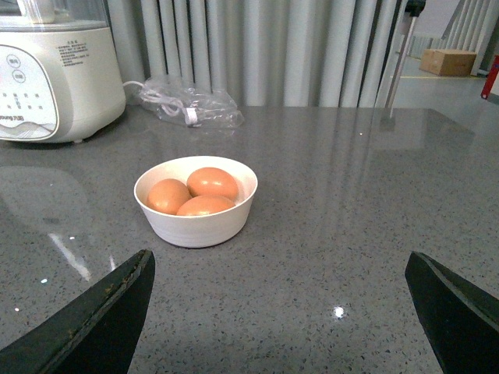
<question>how much further does the gripper need to advance to be level with the white bowl at pixel (196, 220)
A: 6.8 centimeters B: 13.6 centimeters</question>
<answer>B: 13.6 centimeters</answer>
<question>How much lateral travel brings the tool tip in line with the white bowl at pixel (196, 220)?
A: left: 5.3 centimeters B: right: 5.3 centimeters</question>
<answer>A: left: 5.3 centimeters</answer>
